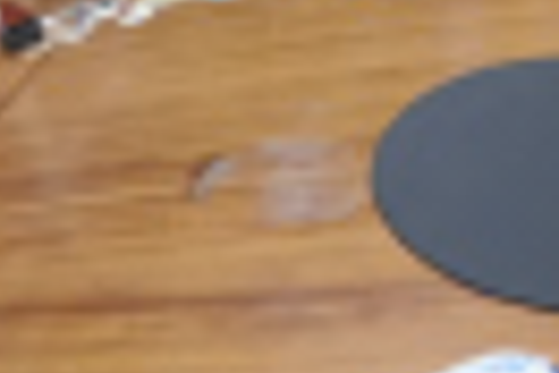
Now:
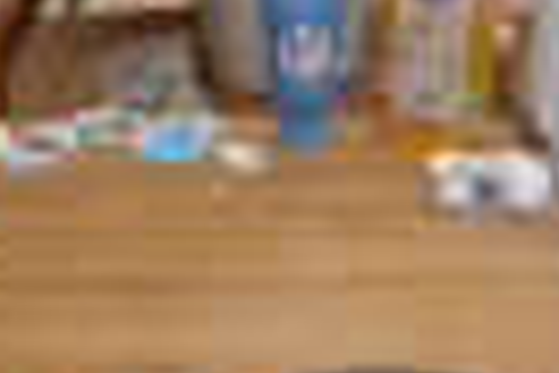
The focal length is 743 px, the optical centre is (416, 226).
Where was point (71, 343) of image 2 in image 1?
[307, 72]
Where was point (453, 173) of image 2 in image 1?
out of view
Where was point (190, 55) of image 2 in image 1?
out of view
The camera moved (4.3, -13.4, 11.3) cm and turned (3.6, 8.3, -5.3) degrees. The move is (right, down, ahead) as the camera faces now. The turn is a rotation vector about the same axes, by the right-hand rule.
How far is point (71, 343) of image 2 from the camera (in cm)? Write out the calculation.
Match in image 1: (307, 72)
Lens distortion: too large to triangulate
Depth by eye: about 33.3 cm
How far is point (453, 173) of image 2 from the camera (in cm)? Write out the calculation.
Match in image 1: out of view, so can't triangulate
Depth by eye: about 47.3 cm
